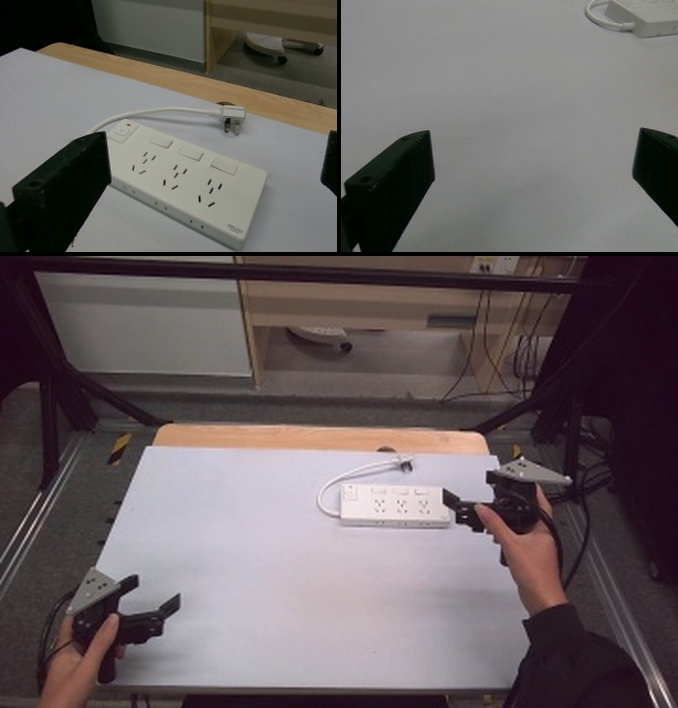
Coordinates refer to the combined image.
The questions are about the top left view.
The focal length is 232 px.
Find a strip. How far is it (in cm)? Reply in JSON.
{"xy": [183, 185], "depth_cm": 25.5}
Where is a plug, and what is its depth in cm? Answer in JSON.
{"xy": [231, 114], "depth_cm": 33.0}
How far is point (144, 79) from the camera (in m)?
0.504
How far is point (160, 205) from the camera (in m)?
0.251
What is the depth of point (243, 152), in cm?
31.8
